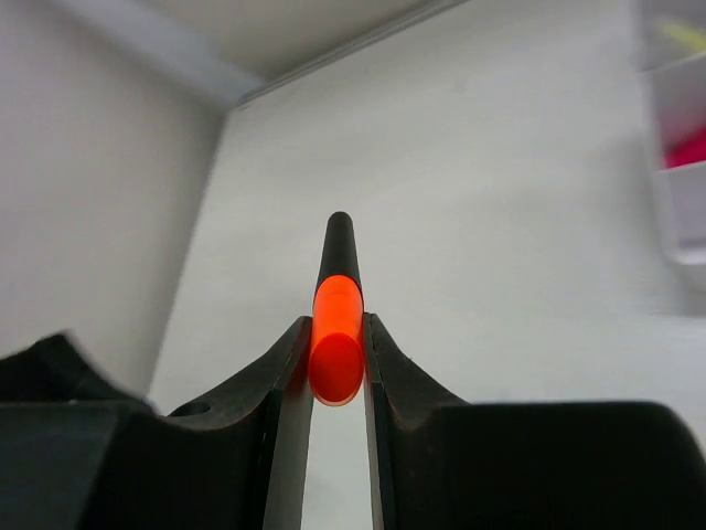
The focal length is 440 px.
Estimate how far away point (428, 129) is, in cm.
48.8
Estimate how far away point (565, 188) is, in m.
0.363
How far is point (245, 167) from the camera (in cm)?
74.9
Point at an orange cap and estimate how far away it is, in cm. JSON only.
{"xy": [337, 367], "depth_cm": 11.0}
